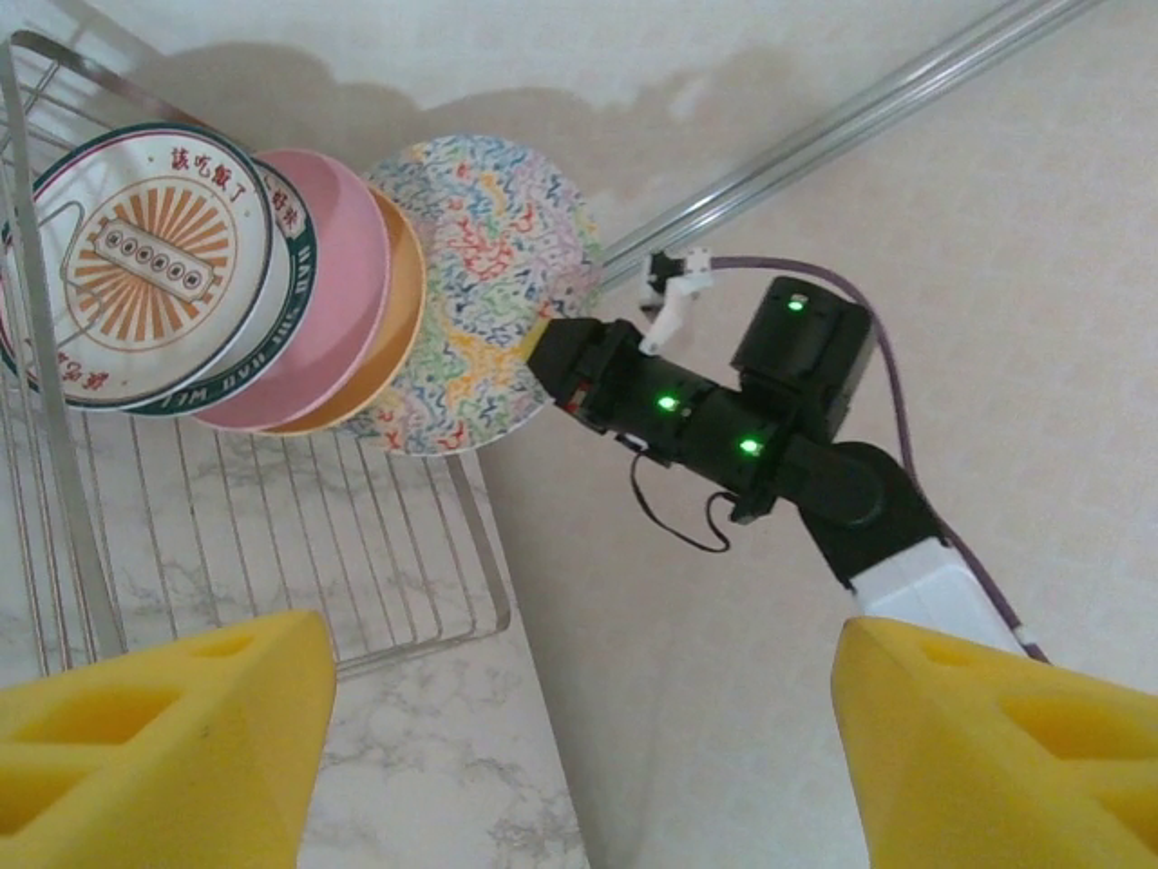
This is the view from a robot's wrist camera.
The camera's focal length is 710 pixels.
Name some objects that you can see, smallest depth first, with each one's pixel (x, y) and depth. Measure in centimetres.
1. metal dish rack: [120, 533], 43.6 cm
2. pink plate: [341, 323], 45.7 cm
3. orange plate: [395, 341], 47.8 cm

